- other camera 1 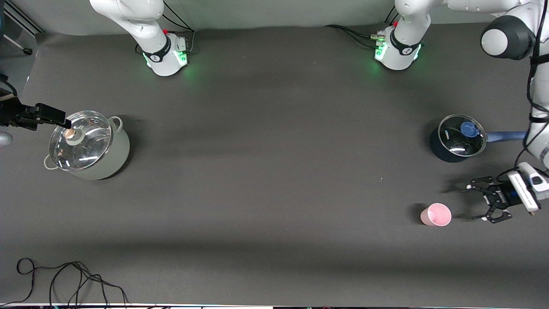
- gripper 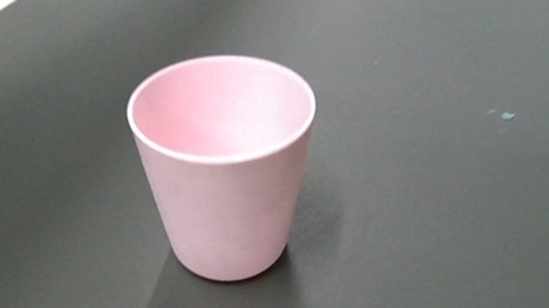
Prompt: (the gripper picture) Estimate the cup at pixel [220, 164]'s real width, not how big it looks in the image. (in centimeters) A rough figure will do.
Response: The physical width of the cup at pixel [220, 164] comes out to 7 centimeters.

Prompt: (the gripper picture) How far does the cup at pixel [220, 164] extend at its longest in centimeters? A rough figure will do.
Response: Lengthwise, the cup at pixel [220, 164] comes in at around 10 centimeters.

